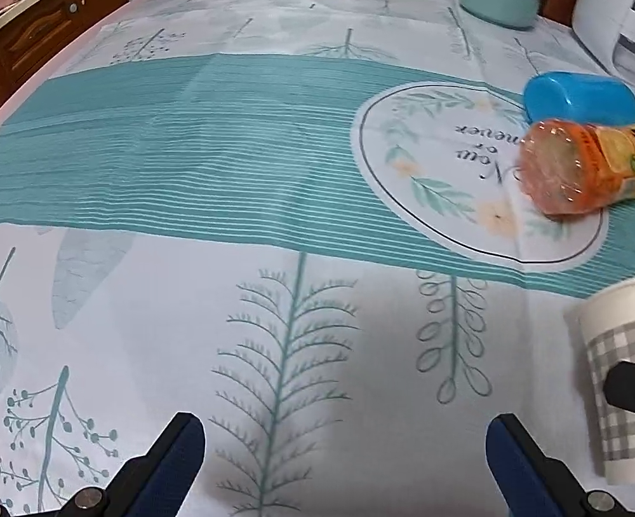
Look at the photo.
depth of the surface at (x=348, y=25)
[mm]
Around 386 mm.
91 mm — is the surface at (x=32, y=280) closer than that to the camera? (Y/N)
N.
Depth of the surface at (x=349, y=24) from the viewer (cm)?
Around 38.8 cm.
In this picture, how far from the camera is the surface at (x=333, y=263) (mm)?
Around 202 mm.
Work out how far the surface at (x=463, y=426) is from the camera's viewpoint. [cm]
Around 15.3 cm.
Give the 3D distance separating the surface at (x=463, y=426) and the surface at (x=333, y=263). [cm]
Around 10.3 cm.
